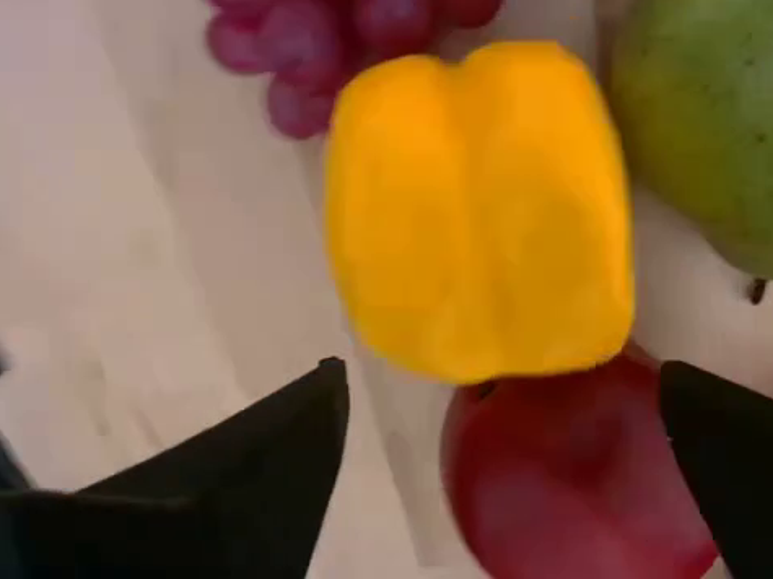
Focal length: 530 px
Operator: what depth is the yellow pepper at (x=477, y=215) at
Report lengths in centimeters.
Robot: around 8.1 cm
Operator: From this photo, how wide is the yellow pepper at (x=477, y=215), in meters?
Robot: around 0.048 m
